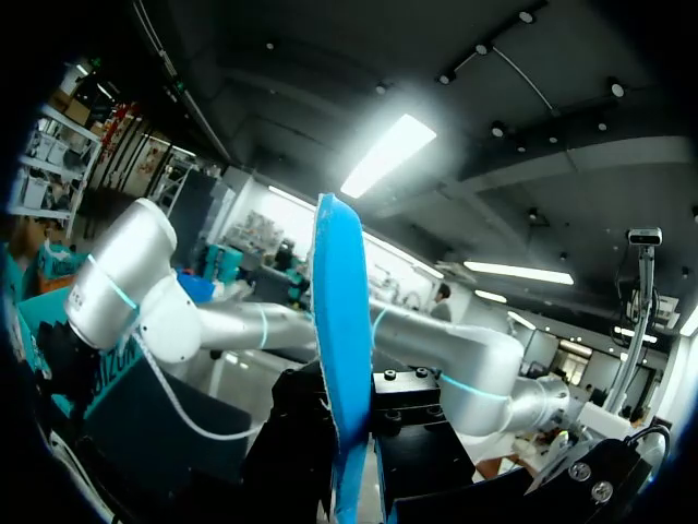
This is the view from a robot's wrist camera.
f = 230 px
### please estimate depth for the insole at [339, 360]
5.9 cm

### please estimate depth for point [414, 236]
536.8 cm

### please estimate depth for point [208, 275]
169.8 cm

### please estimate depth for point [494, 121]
169.9 cm

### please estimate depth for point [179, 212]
140.2 cm

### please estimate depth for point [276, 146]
434.8 cm

